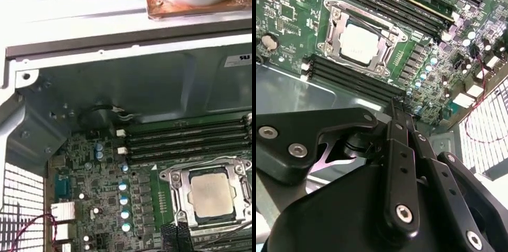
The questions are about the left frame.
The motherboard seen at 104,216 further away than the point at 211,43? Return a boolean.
true
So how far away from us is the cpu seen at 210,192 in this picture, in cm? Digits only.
28.0
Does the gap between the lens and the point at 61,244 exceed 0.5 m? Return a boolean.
false
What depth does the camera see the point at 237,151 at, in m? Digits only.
0.298
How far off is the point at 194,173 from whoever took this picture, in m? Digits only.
0.293
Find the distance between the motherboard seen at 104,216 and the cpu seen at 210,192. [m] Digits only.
0.114
